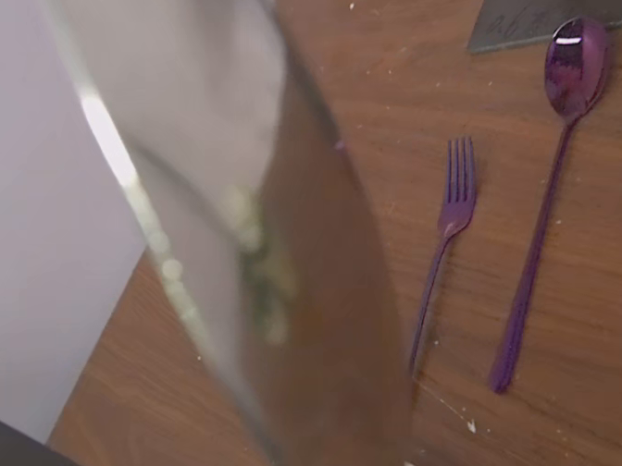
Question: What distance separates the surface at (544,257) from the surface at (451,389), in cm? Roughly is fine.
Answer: 8 centimeters

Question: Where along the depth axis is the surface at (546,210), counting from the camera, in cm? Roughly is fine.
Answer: 33 centimeters

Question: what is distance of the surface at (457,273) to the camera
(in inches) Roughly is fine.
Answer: 14 inches

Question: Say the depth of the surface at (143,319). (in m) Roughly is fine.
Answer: 0.62 meters

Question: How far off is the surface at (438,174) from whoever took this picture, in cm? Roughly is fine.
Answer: 41 centimeters

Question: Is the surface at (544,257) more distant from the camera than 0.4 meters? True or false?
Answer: false

